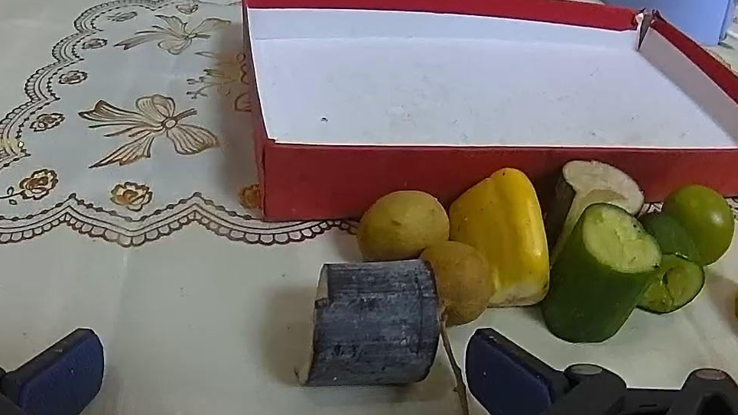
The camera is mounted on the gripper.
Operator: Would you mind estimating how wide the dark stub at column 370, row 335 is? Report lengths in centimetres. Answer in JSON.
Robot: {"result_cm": 3.4}
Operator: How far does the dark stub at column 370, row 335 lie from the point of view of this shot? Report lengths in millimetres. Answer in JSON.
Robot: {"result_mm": 141}
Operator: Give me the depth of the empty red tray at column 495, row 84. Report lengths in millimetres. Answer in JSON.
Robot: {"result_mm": 314}
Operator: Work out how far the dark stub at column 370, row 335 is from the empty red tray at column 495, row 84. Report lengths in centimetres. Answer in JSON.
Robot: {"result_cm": 22.4}
